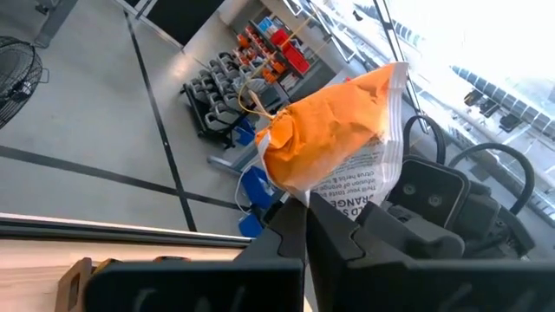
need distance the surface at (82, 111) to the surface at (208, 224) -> Estimated: 119.5 cm.
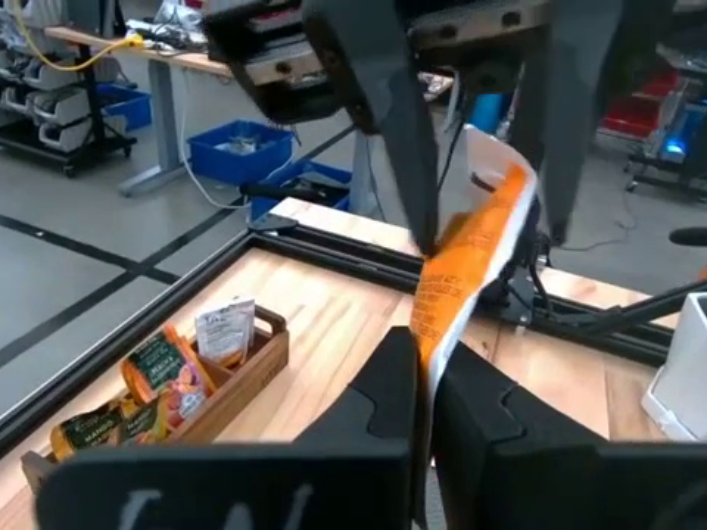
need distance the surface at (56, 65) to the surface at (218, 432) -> Estimated: 256.1 cm.
